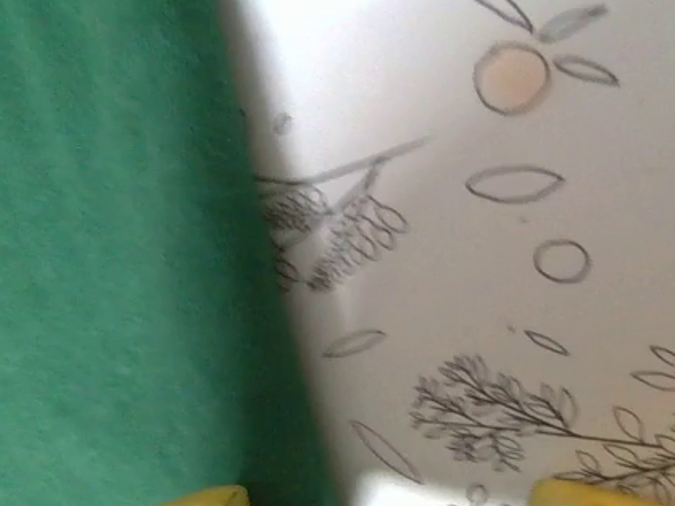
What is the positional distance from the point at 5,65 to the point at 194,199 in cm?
3.6

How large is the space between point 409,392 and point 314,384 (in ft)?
0.053

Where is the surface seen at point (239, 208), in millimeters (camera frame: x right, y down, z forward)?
(-14, -6, 92)

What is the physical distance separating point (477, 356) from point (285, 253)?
31mm

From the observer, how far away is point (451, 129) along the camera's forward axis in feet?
0.245

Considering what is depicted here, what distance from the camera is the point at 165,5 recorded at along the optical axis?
3.33 inches

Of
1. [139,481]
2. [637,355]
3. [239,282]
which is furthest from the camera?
[139,481]

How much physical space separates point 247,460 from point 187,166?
0.049 m

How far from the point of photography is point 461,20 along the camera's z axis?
0.070 m

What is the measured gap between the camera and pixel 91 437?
121 mm

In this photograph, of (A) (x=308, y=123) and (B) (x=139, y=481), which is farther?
(B) (x=139, y=481)

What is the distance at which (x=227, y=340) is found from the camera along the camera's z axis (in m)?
0.099

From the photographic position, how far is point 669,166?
0.065 meters

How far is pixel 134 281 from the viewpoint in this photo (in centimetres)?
10.3

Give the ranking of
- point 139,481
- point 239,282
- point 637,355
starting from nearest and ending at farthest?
point 637,355, point 239,282, point 139,481

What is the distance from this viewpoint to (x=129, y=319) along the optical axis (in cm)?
10.6

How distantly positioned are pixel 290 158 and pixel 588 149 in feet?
0.127

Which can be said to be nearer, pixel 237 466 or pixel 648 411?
pixel 648 411

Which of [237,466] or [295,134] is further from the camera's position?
[237,466]

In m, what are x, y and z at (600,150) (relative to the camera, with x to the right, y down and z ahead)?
(0.029, -0.011, 0.068)

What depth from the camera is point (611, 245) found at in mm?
70

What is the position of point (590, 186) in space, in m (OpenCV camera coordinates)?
(0.029, -0.008, 0.069)

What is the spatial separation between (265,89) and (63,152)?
0.036 meters
